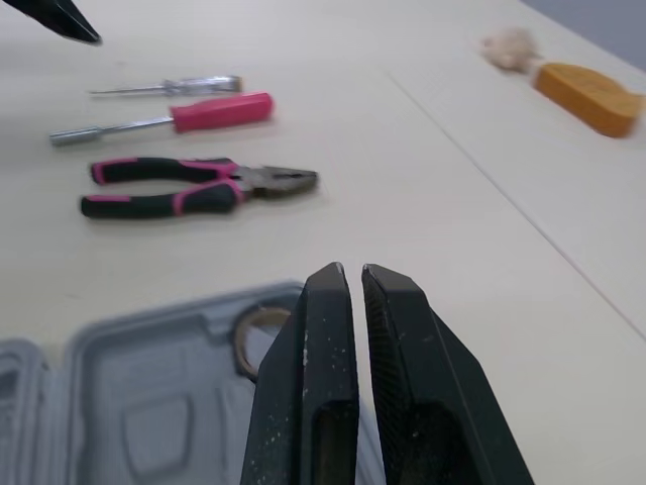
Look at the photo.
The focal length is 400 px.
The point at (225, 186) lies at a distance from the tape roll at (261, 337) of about 11.0 cm.
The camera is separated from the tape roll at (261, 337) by 20.0 cm.
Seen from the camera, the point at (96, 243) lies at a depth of 24.1 cm.
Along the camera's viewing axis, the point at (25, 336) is 19.7 cm out.
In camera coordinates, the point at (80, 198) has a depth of 26.2 cm.
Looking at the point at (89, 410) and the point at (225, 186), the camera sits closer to the point at (89, 410).
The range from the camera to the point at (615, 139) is 40.4 cm.
